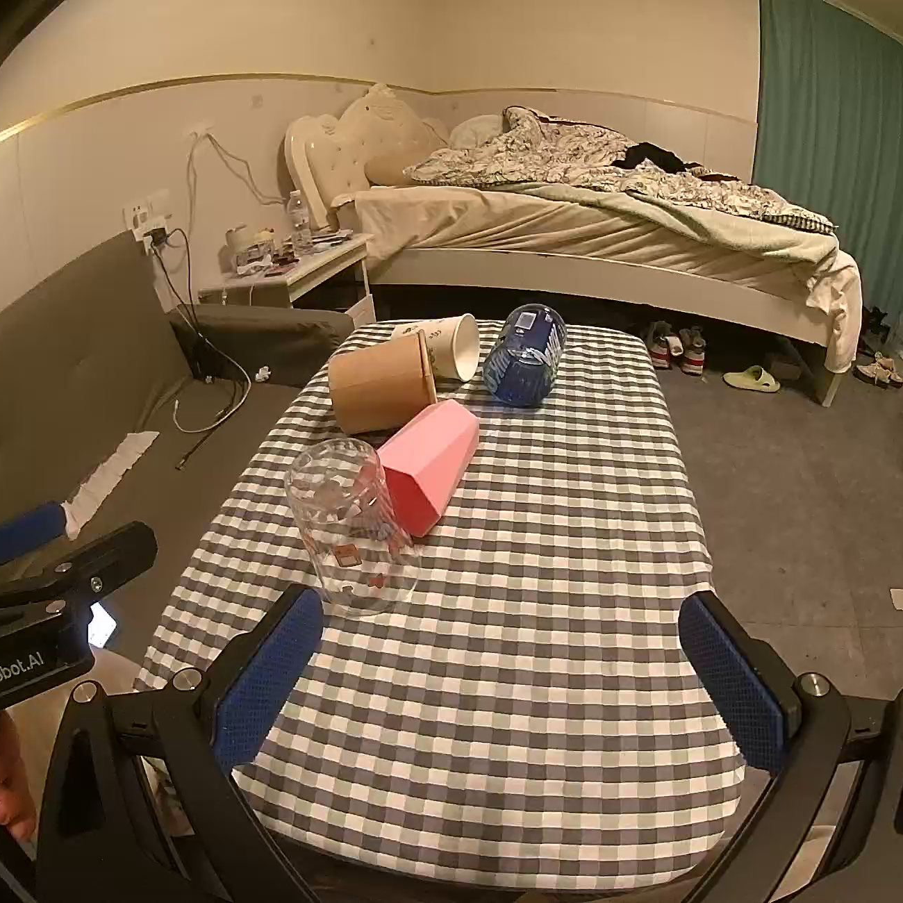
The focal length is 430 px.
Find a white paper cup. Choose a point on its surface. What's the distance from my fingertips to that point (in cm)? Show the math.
Where the fingertips would meet: pixel (506, 584), depth ≈ 12.9 cm
White paper cup: pixel (454, 337), depth ≈ 40.4 cm
Forward = object depth − fingertip depth = 40.4 − 12.9 = 27.5 cm
Right of the fingertips ≈ -4.8 cm
Down from the fingertips ≈ -16.3 cm
Straight-line distance = √(forward² + right² + down²) = √(27.5² + (-4.8)² + (-16.3)²) = 32.3 cm
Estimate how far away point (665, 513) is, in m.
0.315
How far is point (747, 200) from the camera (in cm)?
107.4
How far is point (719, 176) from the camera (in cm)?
149.0
